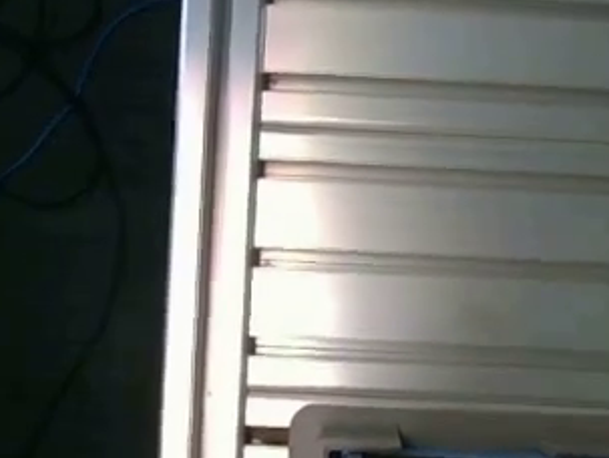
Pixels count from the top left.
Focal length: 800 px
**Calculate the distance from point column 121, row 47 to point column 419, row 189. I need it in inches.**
My estimate is 38 inches.

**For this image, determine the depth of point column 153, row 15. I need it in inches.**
Roughly 49 inches from the viewpoint.

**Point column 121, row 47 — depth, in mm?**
Roughly 1233 millimeters from the viewpoint.

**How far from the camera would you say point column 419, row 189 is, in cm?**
Roughly 36 centimeters from the viewpoint.

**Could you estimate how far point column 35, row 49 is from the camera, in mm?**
Around 1242 millimeters.

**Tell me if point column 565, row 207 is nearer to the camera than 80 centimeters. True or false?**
True

